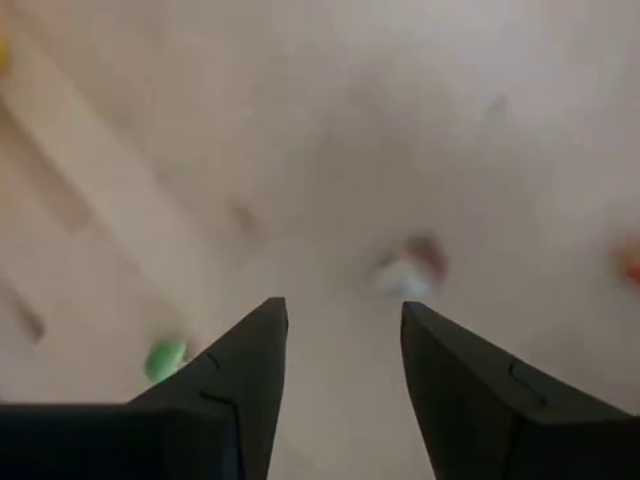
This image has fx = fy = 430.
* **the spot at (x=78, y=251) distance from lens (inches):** 10.1
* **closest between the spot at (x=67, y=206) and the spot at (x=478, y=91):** spot at (x=478, y=91)
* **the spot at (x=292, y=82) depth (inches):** 8.0
